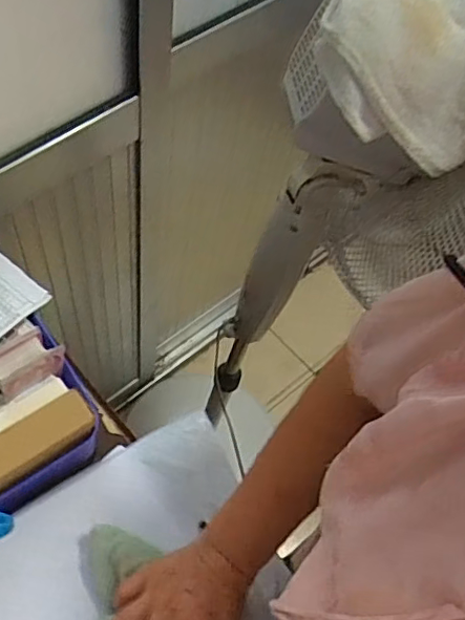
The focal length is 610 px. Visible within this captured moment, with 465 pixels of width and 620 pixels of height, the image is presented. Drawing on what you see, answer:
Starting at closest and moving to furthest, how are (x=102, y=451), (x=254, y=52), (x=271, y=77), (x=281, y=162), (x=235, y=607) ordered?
(x=235, y=607)
(x=102, y=451)
(x=254, y=52)
(x=271, y=77)
(x=281, y=162)

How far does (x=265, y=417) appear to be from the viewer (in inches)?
62.01

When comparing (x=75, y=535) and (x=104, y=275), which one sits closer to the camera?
(x=75, y=535)

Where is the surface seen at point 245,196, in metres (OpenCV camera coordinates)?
(0.025, -0.256, 1.424)

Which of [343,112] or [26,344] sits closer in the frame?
[343,112]

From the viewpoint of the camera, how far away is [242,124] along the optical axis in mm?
1161

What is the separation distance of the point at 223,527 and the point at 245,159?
0.91m

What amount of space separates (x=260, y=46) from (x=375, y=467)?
2.555 ft

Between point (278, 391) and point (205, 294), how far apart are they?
13.43 inches

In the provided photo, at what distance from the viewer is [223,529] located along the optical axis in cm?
53.0

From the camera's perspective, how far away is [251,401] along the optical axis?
1571mm

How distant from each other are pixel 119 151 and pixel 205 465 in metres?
0.40

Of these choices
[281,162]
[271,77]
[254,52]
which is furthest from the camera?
[281,162]

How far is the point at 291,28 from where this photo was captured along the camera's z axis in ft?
3.12

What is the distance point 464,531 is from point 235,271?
55.16 inches

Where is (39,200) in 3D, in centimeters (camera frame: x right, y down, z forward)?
(-23.8, -13.4, 74.3)

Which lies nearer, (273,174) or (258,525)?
(258,525)

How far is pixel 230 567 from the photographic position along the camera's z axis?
52.0 cm

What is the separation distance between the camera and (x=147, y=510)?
59.2 cm

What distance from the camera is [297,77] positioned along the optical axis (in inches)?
22.90

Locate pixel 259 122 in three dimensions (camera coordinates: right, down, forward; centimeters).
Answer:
(4.7, -34.7, 117.4)

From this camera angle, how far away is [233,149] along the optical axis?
123.9 centimetres

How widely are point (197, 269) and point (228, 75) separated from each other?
68.3 centimetres
